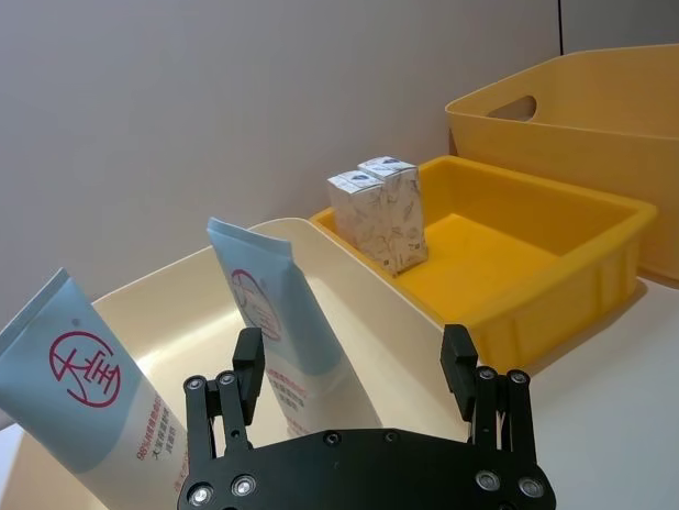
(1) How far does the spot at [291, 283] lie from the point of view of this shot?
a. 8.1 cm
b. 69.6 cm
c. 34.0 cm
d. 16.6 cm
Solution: d. 16.6 cm
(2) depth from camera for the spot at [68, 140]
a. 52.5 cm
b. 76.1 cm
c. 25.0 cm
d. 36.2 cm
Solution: d. 36.2 cm
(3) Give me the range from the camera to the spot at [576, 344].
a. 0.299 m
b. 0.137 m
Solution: a. 0.299 m
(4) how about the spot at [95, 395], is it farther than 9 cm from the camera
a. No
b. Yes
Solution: b. Yes
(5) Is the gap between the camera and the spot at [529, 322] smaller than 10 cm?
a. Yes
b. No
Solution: b. No
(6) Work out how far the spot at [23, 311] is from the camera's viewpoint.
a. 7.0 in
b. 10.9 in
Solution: a. 7.0 in
